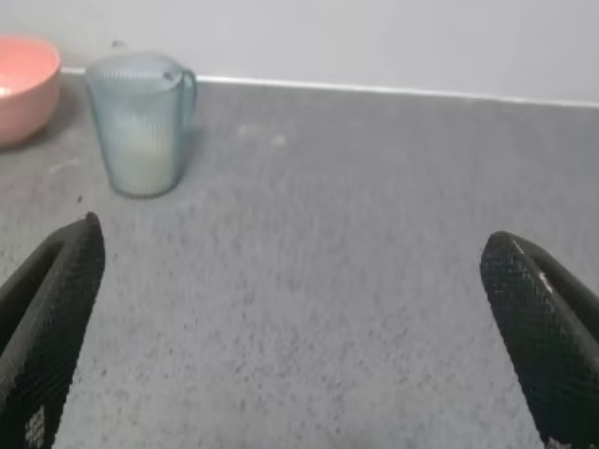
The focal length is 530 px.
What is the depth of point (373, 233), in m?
0.483
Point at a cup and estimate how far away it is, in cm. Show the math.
Location: (120, 81)
Edge pixels: (140, 54), (140, 196)
Apparent size = 196 - 54 = 142 px
Actual size ≈ 12.9 cm
Depth = focal length * actual size / apparent size = 530 * 12.9 / 142 = 48.1 cm
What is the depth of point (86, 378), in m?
0.359
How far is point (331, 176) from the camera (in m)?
0.541
